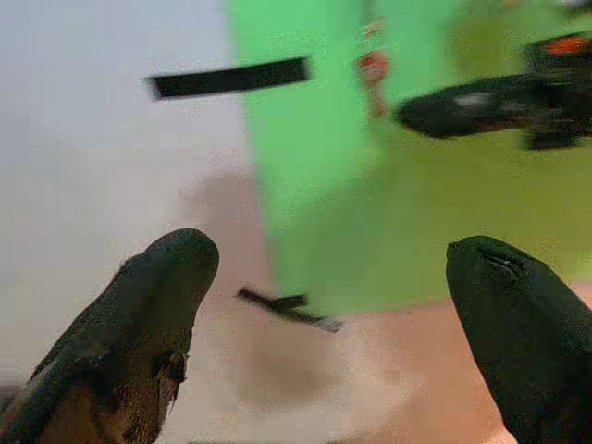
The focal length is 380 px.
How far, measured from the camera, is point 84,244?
1.093ft

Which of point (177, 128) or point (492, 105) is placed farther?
point (177, 128)

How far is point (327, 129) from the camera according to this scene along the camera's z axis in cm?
30.0

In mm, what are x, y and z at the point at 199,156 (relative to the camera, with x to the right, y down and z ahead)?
(-80, -52, 302)

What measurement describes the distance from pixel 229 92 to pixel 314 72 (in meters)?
0.06

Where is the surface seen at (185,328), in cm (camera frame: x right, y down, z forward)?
(-2.5, 2.4, 8.3)

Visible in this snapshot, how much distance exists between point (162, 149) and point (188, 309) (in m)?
0.24

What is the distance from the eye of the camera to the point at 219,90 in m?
0.28

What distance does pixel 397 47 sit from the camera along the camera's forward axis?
10.59 inches

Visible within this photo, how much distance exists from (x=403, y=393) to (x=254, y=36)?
45.5 cm

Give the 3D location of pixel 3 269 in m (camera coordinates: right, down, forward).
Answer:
(-0.265, 0.043, 0.336)

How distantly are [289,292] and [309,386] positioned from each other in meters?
0.16

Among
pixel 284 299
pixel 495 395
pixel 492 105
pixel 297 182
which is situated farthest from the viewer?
pixel 284 299

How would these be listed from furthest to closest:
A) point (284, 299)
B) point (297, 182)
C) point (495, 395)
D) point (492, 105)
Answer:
point (284, 299) → point (297, 182) → point (492, 105) → point (495, 395)

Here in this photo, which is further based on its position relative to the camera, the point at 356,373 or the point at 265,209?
the point at 356,373

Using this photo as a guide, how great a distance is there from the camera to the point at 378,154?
12.35 inches

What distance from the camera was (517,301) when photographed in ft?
0.23

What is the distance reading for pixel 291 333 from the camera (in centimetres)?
41.3

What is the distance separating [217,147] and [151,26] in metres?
0.09

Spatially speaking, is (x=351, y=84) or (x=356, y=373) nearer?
(x=351, y=84)

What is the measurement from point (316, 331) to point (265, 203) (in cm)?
16.8

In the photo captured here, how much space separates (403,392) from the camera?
0.49 metres

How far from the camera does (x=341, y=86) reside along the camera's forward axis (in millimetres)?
282
